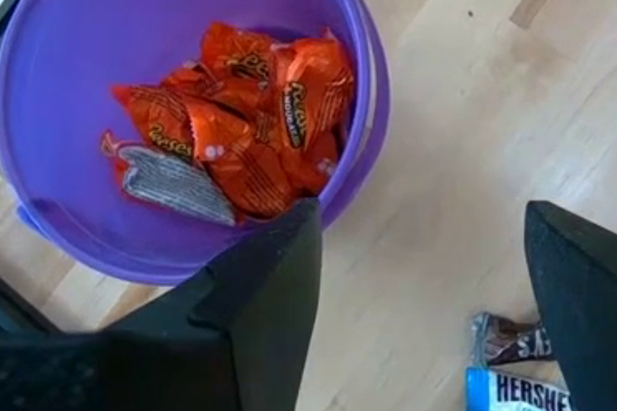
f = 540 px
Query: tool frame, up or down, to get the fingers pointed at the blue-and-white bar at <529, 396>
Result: down
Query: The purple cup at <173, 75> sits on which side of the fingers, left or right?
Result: left
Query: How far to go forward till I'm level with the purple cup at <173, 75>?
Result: 18.5 cm
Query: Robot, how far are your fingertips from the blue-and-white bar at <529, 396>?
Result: 20.5 cm
